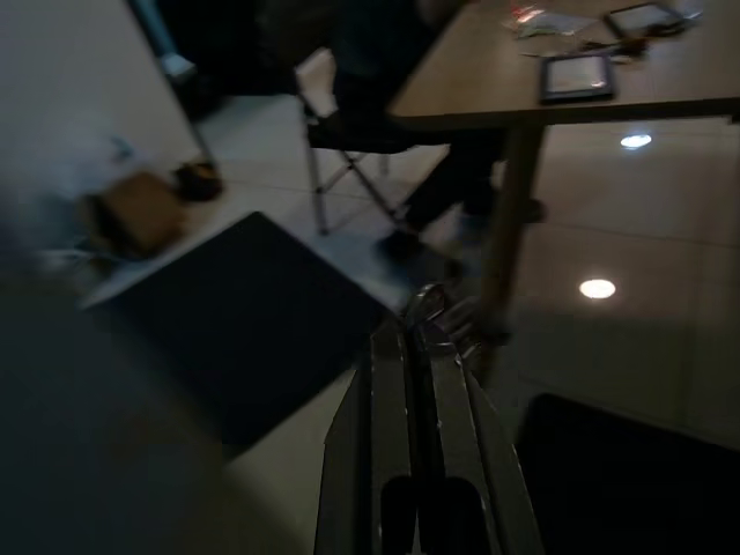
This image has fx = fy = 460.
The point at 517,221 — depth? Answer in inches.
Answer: 28.5 in
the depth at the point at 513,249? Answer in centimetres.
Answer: 76.1 cm
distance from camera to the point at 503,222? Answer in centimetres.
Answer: 73.3 cm
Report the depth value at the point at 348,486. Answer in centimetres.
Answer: 6.9 cm
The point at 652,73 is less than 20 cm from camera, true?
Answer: no
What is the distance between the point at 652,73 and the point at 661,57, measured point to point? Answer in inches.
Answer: 1.6 in
